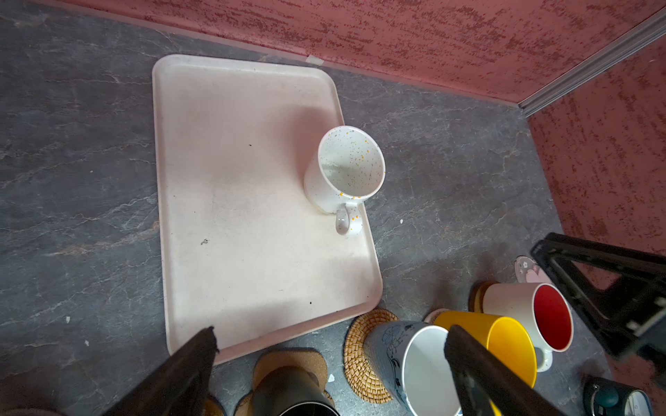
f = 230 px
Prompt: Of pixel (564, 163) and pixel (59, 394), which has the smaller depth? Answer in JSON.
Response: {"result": "pixel (59, 394)"}

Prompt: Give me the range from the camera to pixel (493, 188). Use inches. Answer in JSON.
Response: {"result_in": 19.9}

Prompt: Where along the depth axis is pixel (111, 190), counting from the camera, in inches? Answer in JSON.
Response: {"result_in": 10.9}

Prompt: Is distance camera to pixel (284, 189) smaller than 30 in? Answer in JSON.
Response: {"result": true}

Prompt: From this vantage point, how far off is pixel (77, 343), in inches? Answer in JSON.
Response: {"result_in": 9.2}

